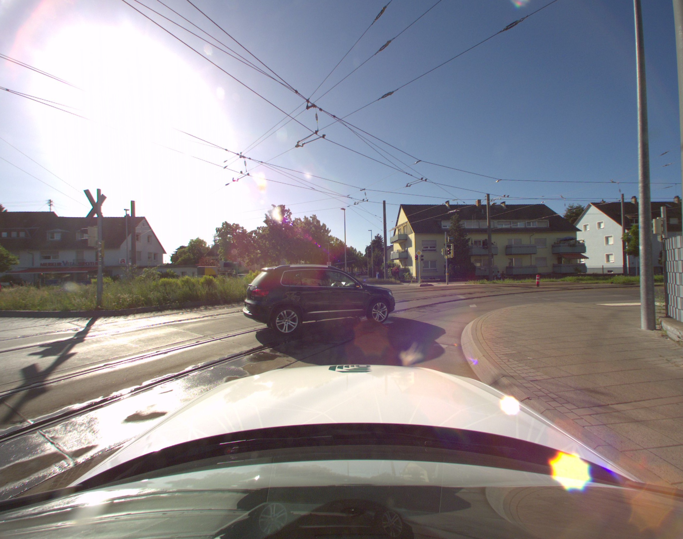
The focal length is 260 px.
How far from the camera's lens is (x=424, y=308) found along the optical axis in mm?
9566

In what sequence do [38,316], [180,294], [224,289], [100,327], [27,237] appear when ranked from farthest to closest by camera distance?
[27,237] > [224,289] > [180,294] > [38,316] > [100,327]

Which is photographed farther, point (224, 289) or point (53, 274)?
point (53, 274)

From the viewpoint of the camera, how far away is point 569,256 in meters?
35.5

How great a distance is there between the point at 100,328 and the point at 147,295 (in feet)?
13.3

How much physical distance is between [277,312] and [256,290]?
0.72 m

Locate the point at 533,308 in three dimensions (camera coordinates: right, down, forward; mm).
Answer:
(5887, 1263, 8016)

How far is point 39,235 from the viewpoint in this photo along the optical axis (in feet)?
118

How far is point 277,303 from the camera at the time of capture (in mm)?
5970

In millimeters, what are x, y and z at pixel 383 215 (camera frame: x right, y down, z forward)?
(4630, -6383, 31501)

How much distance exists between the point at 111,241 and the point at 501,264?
55042 millimetres

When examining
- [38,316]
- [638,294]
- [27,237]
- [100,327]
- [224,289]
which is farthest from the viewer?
[27,237]

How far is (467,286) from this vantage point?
1881 centimetres

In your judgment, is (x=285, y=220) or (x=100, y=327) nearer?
(x=100, y=327)

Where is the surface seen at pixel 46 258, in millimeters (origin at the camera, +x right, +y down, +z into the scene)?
(-42271, -1349, 36042)

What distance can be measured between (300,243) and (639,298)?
44.8 metres

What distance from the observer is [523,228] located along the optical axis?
3665 centimetres

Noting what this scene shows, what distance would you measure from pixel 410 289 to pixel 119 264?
131 feet

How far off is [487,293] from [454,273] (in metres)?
18.0

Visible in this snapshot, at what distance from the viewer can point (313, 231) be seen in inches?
2073

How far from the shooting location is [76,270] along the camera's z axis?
3273cm

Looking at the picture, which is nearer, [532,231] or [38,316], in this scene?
[38,316]

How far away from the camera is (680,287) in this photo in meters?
3.18
